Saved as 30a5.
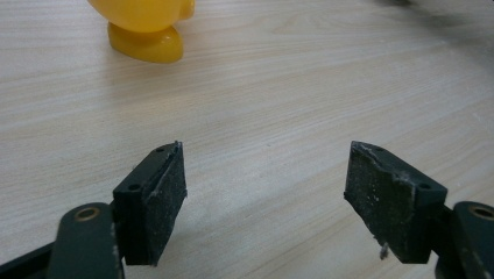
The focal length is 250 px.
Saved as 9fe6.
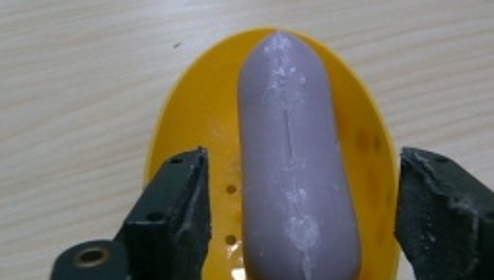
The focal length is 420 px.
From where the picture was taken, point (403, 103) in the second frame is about 8 inches away.
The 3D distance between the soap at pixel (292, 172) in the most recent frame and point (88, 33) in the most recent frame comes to 7 inches.
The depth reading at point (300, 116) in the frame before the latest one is 7 inches.
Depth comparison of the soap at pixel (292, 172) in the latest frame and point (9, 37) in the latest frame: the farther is point (9, 37) in the latest frame.
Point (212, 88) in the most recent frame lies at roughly 7 inches from the camera.
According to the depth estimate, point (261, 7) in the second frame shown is 10 inches from the camera.
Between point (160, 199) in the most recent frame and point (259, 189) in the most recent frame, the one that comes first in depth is point (160, 199) in the most recent frame.
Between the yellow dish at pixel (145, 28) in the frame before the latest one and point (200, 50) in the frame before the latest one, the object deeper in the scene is point (200, 50) in the frame before the latest one.
